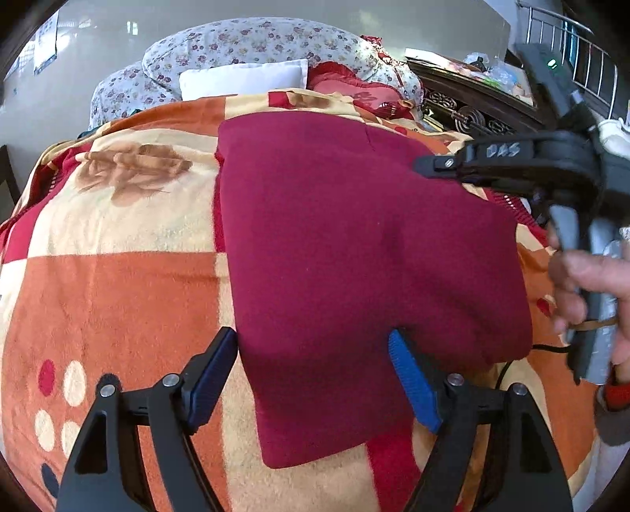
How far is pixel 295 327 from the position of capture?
0.11m

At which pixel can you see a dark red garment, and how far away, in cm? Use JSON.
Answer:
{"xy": [354, 244], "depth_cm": 12.9}

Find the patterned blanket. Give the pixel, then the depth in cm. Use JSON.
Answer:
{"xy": [118, 284], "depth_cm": 14.7}

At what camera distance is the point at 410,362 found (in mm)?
86

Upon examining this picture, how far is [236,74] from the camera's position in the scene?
1.744 feet

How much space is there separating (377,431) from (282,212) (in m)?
0.14

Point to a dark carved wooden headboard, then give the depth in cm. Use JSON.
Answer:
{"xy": [465, 106], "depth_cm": 76.3}

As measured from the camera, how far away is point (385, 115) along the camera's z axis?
625 millimetres

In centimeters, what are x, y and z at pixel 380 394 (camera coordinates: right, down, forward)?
(3.6, 6.8, 11.1)

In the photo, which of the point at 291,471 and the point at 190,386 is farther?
the point at 291,471

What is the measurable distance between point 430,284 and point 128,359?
0.20 meters

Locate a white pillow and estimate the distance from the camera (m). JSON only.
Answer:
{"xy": [244, 79], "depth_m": 0.536}

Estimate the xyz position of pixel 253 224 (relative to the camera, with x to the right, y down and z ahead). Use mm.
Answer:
(-33, -23, 132)

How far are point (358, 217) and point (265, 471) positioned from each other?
0.16 meters

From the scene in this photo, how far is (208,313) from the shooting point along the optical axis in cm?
15.1

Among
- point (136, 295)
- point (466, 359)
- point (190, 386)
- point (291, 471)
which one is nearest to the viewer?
point (190, 386)

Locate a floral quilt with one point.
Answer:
(252, 43)

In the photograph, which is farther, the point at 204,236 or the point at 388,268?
the point at 204,236

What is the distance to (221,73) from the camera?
52.6 cm

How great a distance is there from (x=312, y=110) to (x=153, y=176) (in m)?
0.30

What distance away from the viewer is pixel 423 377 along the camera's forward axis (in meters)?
0.07

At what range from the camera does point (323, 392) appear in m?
0.11
